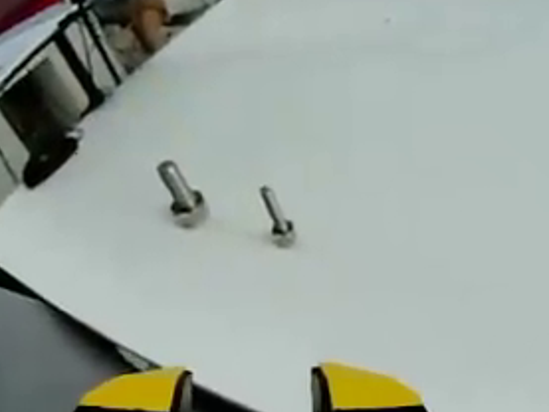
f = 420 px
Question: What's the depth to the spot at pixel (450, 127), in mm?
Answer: Around 400 mm.

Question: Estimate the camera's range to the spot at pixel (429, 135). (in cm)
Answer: The spot at pixel (429, 135) sits about 40.3 cm away.

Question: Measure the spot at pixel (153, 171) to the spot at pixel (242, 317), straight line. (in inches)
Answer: Around 10.3 in.

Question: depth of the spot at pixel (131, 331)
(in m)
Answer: 0.340 m from the camera.

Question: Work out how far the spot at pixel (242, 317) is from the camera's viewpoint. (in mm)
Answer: The camera is 321 mm from the spot at pixel (242, 317).

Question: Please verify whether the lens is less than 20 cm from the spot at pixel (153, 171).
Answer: nope

